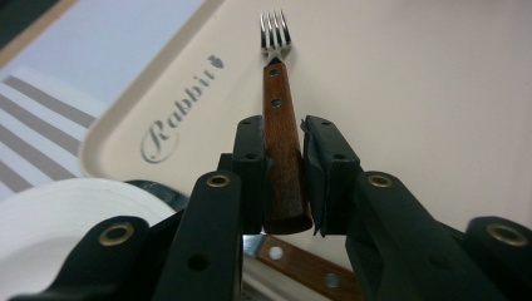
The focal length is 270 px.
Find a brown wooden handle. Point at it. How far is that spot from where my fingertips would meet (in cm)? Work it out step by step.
Where the fingertips would meet: pixel (290, 155), depth ≈ 11.2 cm
Brown wooden handle: pixel (315, 272), depth ≈ 12.1 cm
Ahead = object depth - fingertip depth = 12.1 - 11.2 = 0.9 cm
Right of the fingertips ≈ 1.2 cm
Down from the fingertips ≈ 5.3 cm
Straight-line distance = √(ahead² + right² + down²) = √(0.9² + 1.2² + 5.3²) = 5.5 cm
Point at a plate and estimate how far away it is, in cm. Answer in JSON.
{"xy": [49, 215], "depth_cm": 14.9}
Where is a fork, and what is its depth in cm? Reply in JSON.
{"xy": [286, 215], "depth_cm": 8.8}
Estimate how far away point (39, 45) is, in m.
0.313
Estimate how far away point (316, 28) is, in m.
0.216
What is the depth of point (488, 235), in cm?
6.0
